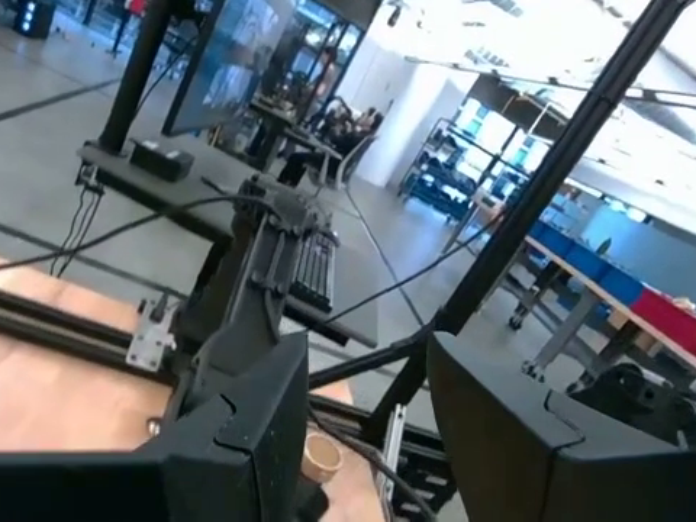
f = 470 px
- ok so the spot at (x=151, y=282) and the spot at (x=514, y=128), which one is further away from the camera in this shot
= spot at (x=514, y=128)
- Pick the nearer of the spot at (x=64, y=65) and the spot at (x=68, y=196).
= spot at (x=68, y=196)
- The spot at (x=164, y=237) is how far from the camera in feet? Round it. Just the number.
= 10
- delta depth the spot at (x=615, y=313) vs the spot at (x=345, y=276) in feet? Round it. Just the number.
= 9
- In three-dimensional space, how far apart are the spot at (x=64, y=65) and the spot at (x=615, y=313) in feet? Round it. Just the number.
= 19
